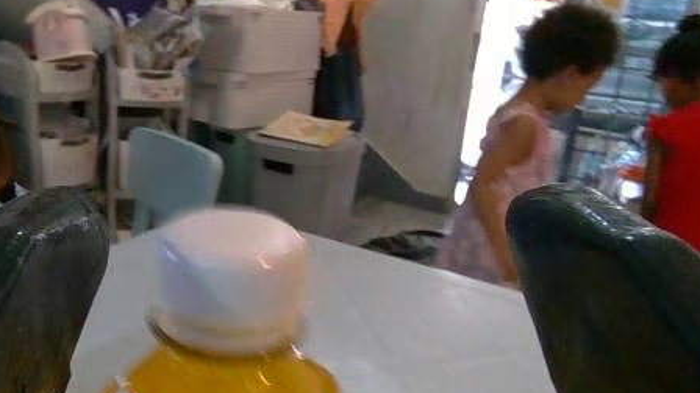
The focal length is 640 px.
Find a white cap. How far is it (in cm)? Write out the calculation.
Location: (232, 278)
Edges: (228, 208), (228, 354)
Span in pixels = 354 - 208 = 146 px
Real span ≈ 2.6 cm
Distance = focal length × real span / span in pixels = 640 × 2.6 / 146 = 11.4 cm
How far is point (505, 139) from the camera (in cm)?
119.0
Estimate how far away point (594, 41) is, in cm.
116.4
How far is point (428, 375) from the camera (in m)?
0.445
